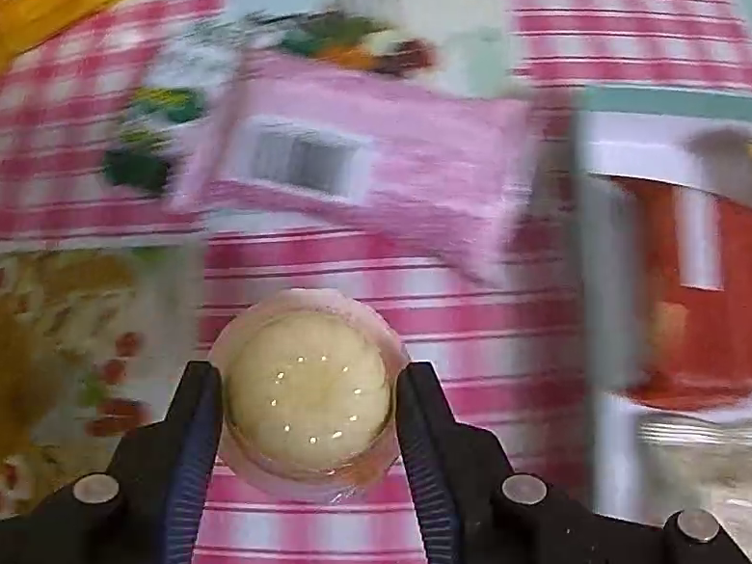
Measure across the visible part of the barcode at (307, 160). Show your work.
Actual span ≈ 3.0 cm
Endpoints: (251, 148), (350, 170)
Span in pixels = √((350 - 251)² + (170 - 148)²) = 101 px
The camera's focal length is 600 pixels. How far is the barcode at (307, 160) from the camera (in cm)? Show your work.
Distance = focal length · actual span / span in pixels = 600 · 3.0 / 101 = 17.8 cm
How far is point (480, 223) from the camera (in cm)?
17.2
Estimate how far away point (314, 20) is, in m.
0.244
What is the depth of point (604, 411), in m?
0.138
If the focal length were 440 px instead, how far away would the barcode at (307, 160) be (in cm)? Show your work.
Distance = focal length · actual span / span in pixels = 440 · 3.0 / 101 = 13.1 cm
